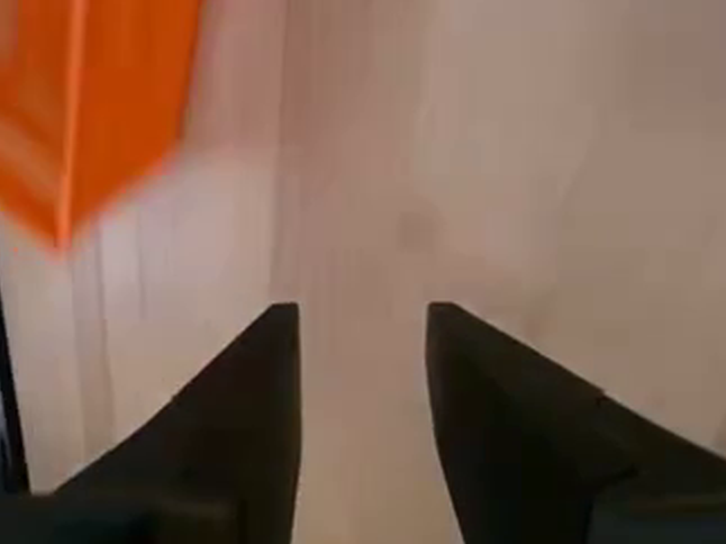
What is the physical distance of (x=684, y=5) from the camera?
0.15m

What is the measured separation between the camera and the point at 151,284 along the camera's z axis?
295 millimetres

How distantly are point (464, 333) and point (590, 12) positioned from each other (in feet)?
0.33

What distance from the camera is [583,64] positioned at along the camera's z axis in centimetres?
16.6

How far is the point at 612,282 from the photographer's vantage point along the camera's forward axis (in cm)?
18.1

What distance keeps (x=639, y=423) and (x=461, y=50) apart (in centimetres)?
13.1

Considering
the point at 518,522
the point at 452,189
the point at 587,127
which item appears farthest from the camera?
the point at 452,189

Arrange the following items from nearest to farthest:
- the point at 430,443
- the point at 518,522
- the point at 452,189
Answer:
the point at 518,522, the point at 452,189, the point at 430,443

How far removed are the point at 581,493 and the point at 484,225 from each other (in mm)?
136

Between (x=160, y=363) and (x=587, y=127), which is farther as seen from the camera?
(x=160, y=363)

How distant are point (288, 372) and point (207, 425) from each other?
1.6 cm

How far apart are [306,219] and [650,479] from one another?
0.18 metres

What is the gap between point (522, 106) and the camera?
178 mm

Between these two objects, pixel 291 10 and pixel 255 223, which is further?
pixel 255 223

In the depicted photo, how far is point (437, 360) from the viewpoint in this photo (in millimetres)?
105

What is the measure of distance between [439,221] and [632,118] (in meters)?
0.06

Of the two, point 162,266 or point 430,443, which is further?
point 162,266

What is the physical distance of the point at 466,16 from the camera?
17.8cm

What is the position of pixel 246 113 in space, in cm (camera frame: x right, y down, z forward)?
(-3.8, -5.1, 23.2)

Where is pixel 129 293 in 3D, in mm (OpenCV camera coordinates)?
(-100, 9, 307)

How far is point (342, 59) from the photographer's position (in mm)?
204

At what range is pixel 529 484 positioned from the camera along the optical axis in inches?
2.93

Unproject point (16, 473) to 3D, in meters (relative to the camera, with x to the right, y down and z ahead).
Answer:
(-0.215, 0.125, 0.444)
